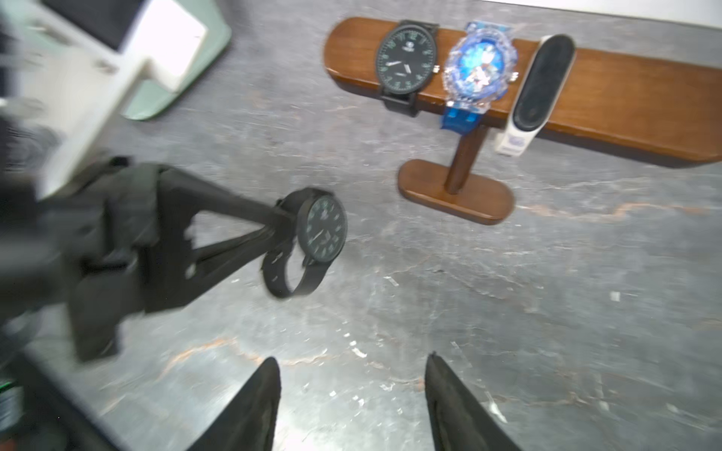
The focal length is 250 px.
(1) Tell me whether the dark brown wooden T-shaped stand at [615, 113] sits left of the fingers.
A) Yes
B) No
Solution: B
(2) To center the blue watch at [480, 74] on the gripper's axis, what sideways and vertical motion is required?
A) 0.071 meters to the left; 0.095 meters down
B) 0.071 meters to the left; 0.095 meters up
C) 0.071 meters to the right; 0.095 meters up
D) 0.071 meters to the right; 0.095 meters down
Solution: C
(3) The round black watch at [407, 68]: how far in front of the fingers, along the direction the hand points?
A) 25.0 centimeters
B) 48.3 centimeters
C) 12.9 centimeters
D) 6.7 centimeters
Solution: C
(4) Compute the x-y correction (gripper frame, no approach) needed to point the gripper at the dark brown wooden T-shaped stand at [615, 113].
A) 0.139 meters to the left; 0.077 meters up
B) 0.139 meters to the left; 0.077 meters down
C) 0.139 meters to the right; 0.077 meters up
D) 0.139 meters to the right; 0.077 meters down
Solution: C
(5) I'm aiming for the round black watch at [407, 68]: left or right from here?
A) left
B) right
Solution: B
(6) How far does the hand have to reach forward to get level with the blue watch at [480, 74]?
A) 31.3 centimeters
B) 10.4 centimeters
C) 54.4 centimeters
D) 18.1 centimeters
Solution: B
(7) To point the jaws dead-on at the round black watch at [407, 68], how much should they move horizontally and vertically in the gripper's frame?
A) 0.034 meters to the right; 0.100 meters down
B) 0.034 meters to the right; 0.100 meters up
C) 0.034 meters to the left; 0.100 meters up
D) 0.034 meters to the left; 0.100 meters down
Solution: B
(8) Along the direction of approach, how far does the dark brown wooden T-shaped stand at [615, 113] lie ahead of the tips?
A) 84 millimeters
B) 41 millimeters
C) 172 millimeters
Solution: A
